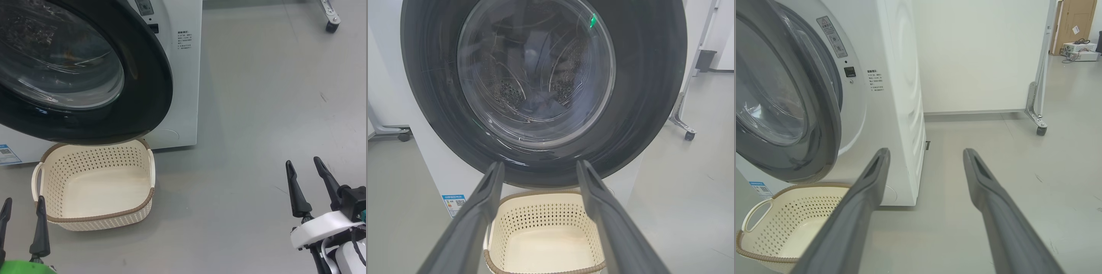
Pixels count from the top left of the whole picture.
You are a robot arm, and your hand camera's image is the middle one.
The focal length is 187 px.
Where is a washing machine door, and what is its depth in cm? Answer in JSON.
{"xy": [646, 95], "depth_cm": 30.9}
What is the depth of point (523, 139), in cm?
41.7
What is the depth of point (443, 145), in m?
0.411
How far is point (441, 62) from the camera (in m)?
0.323
